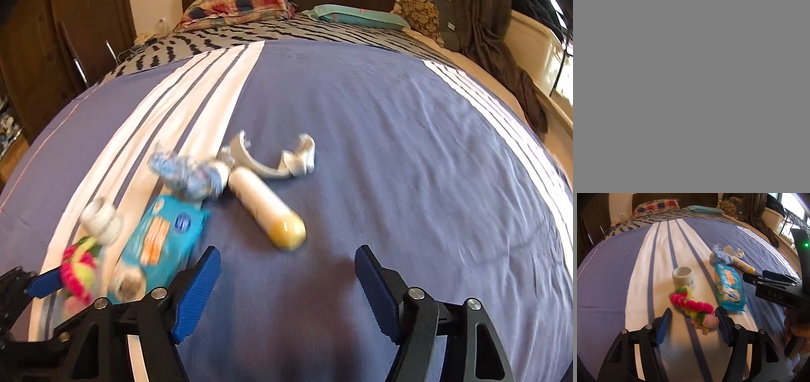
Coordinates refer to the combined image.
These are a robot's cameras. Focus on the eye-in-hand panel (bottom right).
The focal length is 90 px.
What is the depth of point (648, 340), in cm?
5.4
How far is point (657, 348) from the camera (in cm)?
8.5
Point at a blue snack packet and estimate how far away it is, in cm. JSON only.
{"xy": [728, 288], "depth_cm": 12.5}
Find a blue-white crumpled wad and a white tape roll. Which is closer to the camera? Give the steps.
Blue-white crumpled wad: pixel (720, 257), depth ≈ 15.7 cm
White tape roll: pixel (683, 278), depth ≈ 12.0 cm
Compare the depths: 12.0 < 15.7
Answer: white tape roll
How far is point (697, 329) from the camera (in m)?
0.107
